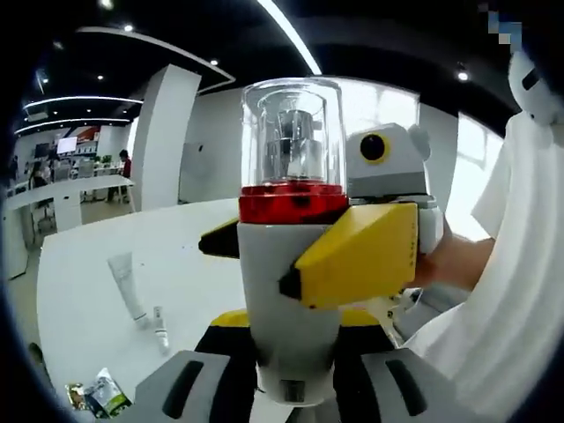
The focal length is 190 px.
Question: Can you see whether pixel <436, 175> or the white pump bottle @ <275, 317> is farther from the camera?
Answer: pixel <436, 175>

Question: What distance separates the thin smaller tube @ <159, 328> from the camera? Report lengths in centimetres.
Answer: 26.7

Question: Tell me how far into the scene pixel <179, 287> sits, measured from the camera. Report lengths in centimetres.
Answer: 43.8

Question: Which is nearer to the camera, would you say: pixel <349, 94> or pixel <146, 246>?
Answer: pixel <146, 246>

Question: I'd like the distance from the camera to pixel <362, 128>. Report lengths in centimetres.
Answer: 216.1

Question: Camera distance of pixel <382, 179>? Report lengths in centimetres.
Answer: 12.8

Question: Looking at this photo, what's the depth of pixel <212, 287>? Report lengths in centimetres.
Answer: 48.6

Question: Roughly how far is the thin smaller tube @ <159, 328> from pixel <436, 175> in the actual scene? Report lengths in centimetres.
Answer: 292.3

